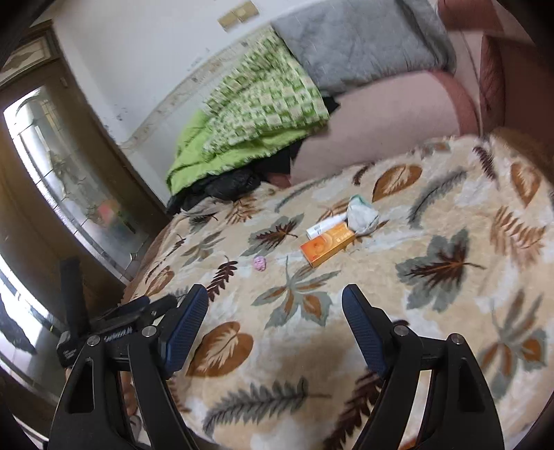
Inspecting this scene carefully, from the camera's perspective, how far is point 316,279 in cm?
37.3

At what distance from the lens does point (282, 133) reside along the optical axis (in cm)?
61.9

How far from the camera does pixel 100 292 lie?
812 millimetres

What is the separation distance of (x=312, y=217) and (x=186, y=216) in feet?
1.808

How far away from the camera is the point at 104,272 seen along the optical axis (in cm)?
86.3

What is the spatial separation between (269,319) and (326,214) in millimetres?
268

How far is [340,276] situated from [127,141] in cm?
145.5

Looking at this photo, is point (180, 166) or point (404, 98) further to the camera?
point (180, 166)

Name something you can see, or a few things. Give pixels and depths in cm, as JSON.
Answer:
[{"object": "orange carton", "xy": [327, 244], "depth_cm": 39.3}, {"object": "green quilt", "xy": [263, 114], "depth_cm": 59.3}, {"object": "white tube", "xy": [325, 227], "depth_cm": 42.8}, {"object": "crumpled white tissue wad", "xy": [362, 215], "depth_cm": 37.0}, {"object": "small pink crumpled wrapper", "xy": [260, 263], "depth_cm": 46.1}]

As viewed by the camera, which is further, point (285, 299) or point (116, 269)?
point (116, 269)

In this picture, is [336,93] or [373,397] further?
[336,93]

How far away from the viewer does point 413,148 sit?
508 millimetres

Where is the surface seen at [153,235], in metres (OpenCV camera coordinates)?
(-0.786, 0.031, 1.213)

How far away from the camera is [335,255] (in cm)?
39.3

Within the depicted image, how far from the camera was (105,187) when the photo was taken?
0.947 m

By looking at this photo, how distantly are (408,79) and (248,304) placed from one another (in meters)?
0.805

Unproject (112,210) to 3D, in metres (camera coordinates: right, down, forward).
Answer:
(-0.962, -0.116, 0.974)

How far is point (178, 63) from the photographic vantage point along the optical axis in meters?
0.717
